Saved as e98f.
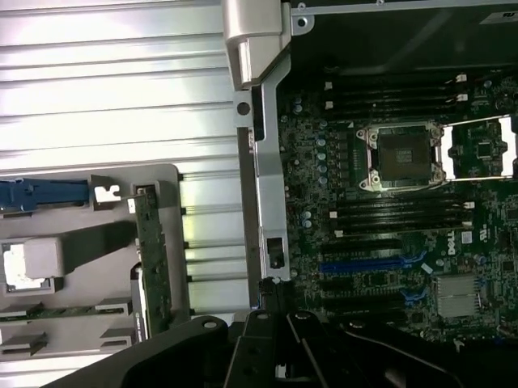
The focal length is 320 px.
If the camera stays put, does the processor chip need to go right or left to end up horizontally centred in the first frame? Left
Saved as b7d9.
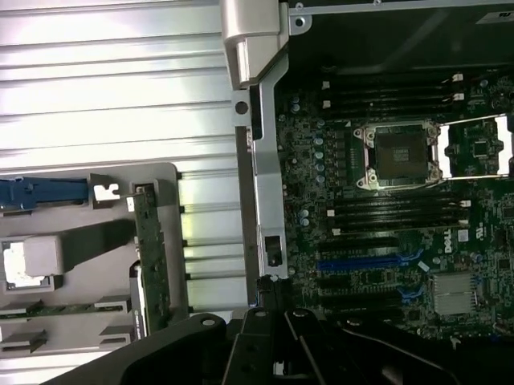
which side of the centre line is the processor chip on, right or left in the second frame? Right
